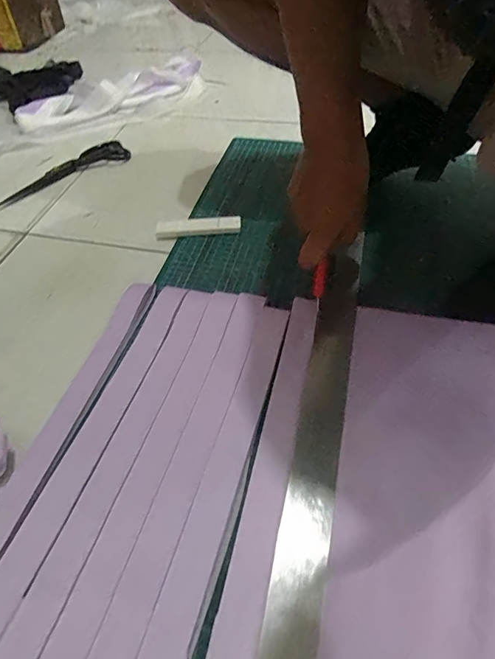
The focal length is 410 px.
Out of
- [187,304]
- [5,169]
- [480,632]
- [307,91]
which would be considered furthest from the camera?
[5,169]

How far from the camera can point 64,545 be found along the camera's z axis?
0.31 meters

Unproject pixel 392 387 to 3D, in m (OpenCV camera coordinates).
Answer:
(0.135, 0.053, 0.398)

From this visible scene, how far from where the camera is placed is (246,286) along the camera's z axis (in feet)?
1.62

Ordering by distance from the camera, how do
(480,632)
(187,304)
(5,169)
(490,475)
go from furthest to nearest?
1. (5,169)
2. (187,304)
3. (490,475)
4. (480,632)

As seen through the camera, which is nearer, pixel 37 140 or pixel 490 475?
pixel 490 475

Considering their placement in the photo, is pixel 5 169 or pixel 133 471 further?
pixel 5 169

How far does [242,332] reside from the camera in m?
0.44

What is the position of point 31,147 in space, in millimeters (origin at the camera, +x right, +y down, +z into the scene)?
(-400, -336, 723)

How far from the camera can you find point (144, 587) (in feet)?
0.97

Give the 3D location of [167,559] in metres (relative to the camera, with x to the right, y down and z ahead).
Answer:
(-0.059, 0.167, 0.308)

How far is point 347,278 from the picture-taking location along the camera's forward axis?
0.45 meters

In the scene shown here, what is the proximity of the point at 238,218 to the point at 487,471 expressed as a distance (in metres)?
0.40

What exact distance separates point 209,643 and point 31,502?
0.17m

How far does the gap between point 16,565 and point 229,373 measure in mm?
225

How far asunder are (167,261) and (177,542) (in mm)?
332

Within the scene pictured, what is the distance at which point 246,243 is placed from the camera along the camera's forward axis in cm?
54.0

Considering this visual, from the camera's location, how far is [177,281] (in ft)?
1.65

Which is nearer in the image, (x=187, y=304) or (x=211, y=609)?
(x=211, y=609)

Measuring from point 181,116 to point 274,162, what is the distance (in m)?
0.28

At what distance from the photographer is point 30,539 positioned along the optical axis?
12.47 inches

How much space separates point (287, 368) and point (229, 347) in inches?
2.51

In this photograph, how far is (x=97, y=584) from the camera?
298 millimetres
